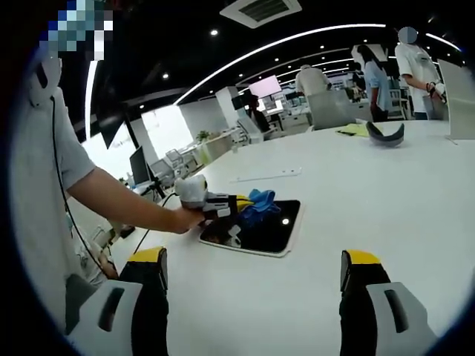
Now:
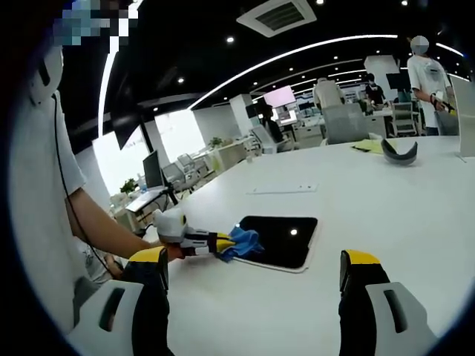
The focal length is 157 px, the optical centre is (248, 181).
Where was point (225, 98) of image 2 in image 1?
[211, 91]
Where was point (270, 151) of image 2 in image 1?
[257, 141]
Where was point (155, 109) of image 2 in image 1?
[141, 106]
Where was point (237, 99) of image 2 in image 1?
[223, 91]
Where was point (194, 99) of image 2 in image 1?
[180, 94]
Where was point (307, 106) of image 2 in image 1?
[294, 96]
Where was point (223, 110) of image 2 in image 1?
[209, 104]
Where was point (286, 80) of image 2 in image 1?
[272, 71]
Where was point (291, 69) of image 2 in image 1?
[276, 59]
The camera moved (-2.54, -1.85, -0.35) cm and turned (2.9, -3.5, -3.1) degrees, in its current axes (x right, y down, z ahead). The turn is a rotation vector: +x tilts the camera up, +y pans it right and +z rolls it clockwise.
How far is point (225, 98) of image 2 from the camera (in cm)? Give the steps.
In image 1: (211, 91)
Lens distortion: too large to triangulate
Depth by eye ≈ 551.6 cm
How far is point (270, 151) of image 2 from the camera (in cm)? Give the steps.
In image 1: (257, 141)
Lens distortion: small
Without the rotation = (257, 141) rotated by (-2.9, 3.5, 3.1) degrees = (268, 150)
Parallax in x = 268 − 270 = -2 px, too small to triangulate
Depth by eye ≈ 230.6 cm
